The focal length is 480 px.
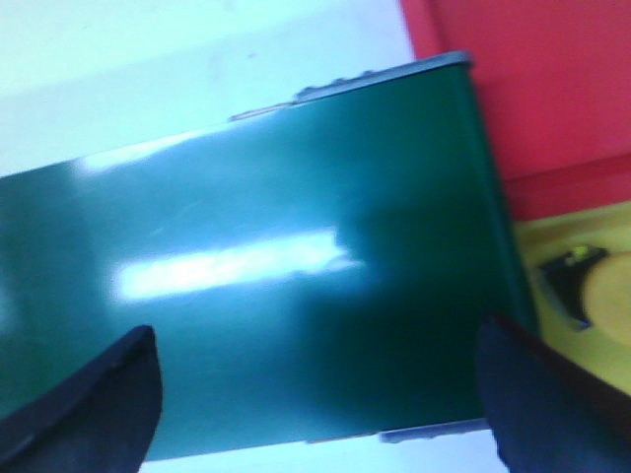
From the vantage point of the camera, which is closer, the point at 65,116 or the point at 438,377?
the point at 438,377

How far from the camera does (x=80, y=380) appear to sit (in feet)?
0.289

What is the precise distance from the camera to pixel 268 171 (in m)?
0.206

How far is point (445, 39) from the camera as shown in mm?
266

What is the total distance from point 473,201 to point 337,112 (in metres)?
0.066

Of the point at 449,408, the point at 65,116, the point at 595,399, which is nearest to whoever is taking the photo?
the point at 595,399

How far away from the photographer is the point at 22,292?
0.223 m

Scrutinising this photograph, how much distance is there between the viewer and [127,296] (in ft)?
0.704

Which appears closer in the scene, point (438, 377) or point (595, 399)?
point (595, 399)

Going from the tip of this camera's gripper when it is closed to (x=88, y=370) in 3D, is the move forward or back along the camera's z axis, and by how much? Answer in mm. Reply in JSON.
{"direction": "back", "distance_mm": 25}

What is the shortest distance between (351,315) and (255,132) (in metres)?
0.087

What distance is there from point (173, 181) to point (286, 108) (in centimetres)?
5.9

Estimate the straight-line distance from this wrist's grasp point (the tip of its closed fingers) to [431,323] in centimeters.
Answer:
9.0

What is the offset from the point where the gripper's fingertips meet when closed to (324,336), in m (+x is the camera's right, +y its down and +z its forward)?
(0.002, 0.014, 0.084)

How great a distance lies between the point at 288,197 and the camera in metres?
0.205

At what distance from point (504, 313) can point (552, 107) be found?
129 mm

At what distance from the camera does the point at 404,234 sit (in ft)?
0.649

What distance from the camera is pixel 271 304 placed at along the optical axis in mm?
205

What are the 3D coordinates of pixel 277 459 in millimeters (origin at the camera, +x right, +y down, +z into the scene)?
(-24, 132, 277)

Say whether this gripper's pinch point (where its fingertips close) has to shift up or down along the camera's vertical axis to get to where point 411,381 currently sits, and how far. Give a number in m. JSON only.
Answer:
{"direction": "down", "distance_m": 0.031}

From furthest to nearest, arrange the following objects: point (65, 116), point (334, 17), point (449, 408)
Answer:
point (65, 116), point (334, 17), point (449, 408)

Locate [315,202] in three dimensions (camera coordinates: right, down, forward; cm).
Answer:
(-0.1, -1.0, 20.3)

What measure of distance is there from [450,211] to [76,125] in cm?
23.4

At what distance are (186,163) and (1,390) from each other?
13.7 centimetres

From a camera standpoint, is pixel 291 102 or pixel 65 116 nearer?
pixel 291 102

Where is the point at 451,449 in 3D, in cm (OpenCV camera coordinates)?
(7.1, 12.0, 26.1)

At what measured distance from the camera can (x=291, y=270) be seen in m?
0.204
